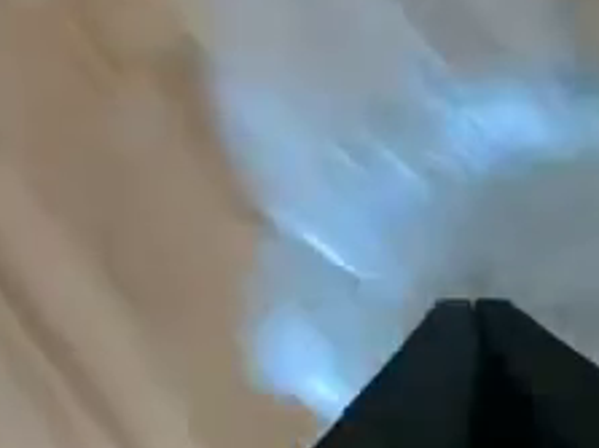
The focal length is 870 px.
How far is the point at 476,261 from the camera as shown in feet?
0.869

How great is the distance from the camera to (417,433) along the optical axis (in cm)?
6.9

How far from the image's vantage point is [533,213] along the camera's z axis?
0.254m

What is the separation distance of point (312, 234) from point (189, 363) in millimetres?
71

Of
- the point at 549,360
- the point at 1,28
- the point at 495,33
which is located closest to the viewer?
the point at 549,360

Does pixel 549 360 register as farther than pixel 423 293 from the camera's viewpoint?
No

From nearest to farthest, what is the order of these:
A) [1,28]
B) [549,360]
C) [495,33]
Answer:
[549,360], [495,33], [1,28]

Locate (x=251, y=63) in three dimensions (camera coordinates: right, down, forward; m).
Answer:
(-0.014, -0.050, 0.271)

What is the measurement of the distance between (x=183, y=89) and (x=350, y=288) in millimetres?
83

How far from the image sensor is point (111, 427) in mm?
337

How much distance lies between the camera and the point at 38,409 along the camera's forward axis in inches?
13.65

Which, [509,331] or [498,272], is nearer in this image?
[509,331]

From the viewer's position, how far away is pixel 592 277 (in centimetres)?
25.3

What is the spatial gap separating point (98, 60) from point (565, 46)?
0.149m

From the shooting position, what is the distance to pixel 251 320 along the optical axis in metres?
0.300

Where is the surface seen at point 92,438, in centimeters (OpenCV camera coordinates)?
(-7.6, 8.1, 34.2)

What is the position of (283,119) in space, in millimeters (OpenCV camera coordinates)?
(-4, -33, 273)

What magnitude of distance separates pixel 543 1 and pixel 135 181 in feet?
0.478

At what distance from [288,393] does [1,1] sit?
0.162 meters

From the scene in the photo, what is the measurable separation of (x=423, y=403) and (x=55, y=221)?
10.25 inches

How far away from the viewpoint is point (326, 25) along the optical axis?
0.258 metres

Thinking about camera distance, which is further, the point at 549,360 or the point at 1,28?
the point at 1,28

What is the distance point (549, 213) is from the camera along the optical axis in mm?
252
